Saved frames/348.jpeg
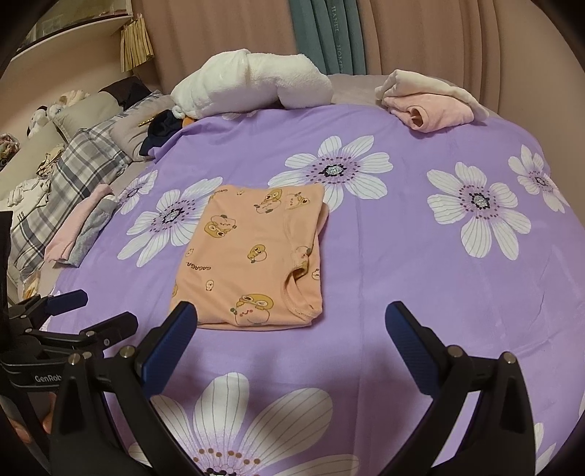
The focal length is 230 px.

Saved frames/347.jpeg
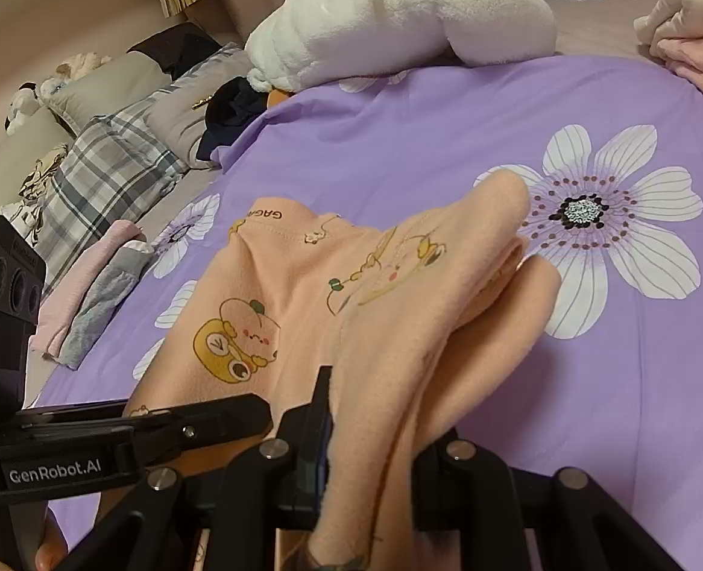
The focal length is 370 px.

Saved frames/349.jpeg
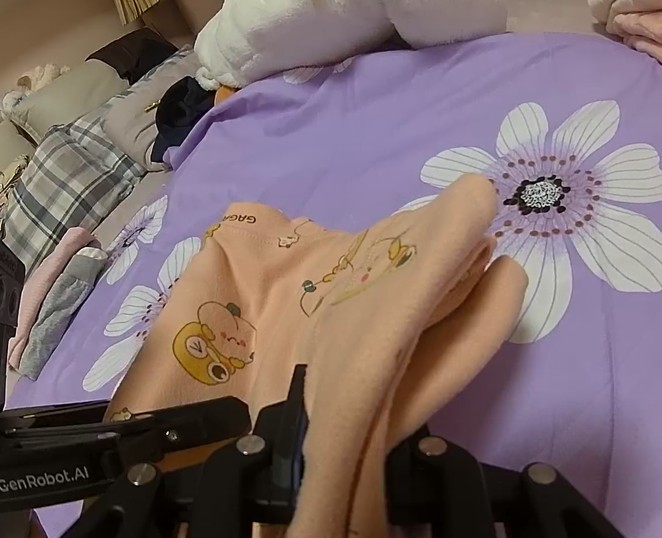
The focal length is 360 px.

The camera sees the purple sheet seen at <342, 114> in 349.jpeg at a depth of 435 mm.
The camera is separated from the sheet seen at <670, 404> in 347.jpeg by 136 mm.
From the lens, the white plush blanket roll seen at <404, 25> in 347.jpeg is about 377 mm away.
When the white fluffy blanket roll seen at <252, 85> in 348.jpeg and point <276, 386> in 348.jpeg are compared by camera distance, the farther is the white fluffy blanket roll seen at <252, 85> in 348.jpeg.
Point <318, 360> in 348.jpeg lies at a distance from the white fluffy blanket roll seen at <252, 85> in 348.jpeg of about 597 mm.
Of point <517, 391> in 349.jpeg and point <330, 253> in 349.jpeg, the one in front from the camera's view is point <517, 391> in 349.jpeg.
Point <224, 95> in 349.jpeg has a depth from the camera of 551 mm.
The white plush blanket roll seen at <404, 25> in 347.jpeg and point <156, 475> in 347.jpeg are 493 mm apart.
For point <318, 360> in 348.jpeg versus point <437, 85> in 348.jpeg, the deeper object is point <437, 85> in 348.jpeg.
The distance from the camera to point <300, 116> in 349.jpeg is 469 mm.
